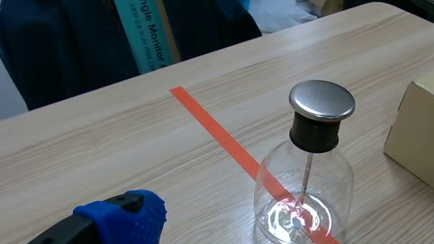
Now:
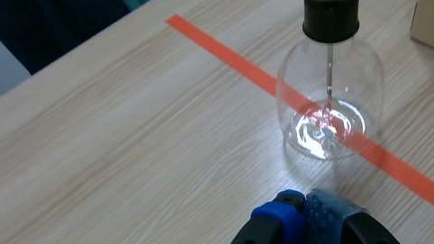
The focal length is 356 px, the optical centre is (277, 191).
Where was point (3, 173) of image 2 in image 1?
out of view
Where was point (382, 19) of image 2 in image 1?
[361, 131]
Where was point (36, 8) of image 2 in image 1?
[53, 53]
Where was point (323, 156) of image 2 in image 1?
out of view
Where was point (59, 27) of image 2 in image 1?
[69, 73]
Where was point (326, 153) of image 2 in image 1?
[292, 243]
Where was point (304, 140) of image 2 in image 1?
[274, 226]
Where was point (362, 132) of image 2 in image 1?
[328, 230]
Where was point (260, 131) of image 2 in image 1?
[234, 210]
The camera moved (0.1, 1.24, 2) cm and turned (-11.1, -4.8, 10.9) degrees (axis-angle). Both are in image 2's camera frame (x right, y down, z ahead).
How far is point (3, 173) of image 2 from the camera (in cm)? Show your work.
Same point in image 1: out of view, so can't triangulate
Depth ≈ 38.7 cm
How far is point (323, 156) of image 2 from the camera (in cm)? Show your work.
Same point in image 1: out of view, so can't triangulate
Depth ≈ 32.3 cm
